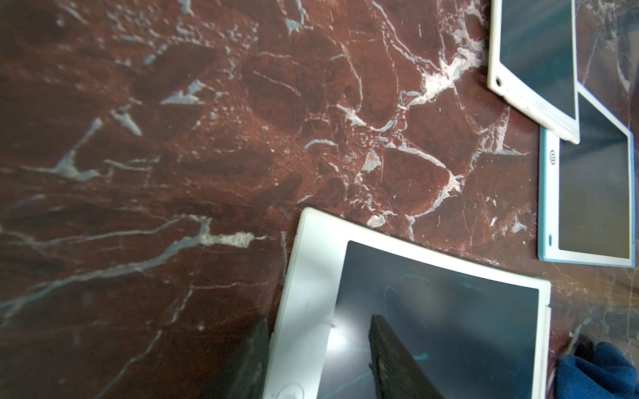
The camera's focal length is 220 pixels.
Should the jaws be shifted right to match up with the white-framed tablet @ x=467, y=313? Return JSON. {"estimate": true}
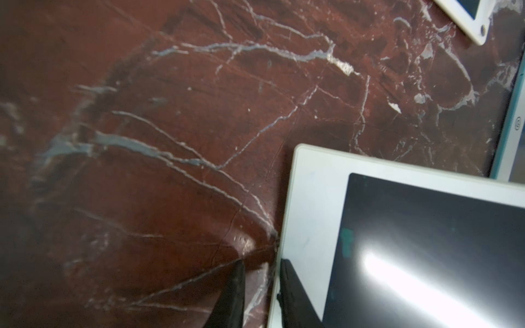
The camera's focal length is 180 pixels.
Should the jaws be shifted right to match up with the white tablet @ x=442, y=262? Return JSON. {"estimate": true}
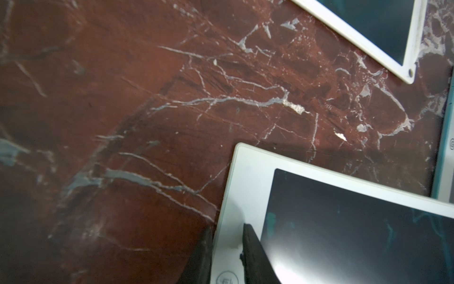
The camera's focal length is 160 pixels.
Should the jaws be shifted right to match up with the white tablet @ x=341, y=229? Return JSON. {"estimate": true}
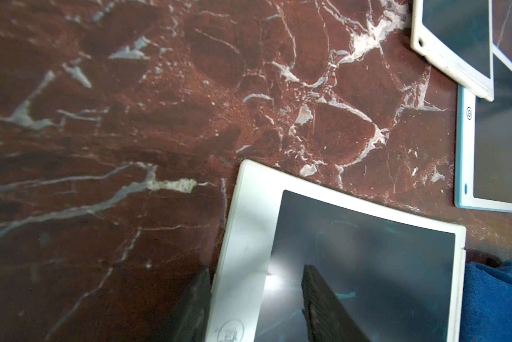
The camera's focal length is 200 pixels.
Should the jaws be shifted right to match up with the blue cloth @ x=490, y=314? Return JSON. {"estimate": true}
